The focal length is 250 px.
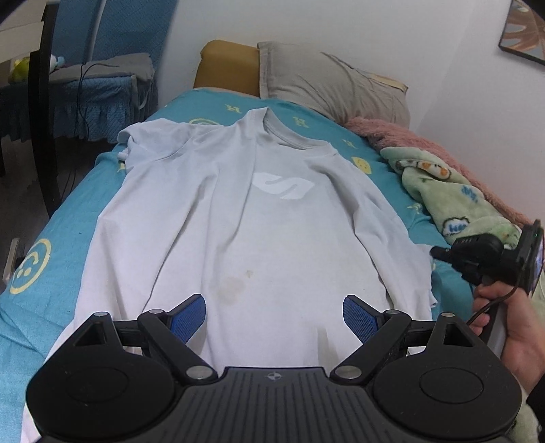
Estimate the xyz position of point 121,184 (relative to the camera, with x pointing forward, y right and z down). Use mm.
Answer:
(286, -202, -72)

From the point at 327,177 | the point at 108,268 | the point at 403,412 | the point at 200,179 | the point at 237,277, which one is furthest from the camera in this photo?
the point at 327,177

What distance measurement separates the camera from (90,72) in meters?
0.540

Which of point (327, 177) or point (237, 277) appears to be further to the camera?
point (327, 177)

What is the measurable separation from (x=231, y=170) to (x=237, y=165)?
20 millimetres

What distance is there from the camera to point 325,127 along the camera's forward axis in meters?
0.765

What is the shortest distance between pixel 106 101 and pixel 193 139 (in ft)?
1.811

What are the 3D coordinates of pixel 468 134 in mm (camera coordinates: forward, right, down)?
(815, 854, -463)

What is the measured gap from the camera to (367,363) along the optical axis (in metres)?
0.064

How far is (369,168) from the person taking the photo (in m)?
0.650

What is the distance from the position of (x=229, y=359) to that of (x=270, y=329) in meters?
0.046

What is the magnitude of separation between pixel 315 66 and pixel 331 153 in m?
0.516

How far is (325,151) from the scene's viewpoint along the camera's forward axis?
52.1 cm

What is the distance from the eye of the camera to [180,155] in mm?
340

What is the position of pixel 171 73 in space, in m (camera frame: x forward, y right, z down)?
(0.904, -0.471, -0.748)

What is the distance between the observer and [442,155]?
2.110 feet

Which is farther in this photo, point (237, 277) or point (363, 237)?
point (363, 237)

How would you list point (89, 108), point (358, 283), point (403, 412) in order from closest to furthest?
point (403, 412) → point (358, 283) → point (89, 108)

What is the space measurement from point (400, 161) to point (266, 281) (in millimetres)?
611

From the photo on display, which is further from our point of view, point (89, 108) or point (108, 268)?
point (89, 108)

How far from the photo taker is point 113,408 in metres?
0.040

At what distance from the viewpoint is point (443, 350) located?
6.2 centimetres

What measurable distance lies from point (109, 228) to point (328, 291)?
0.772 ft
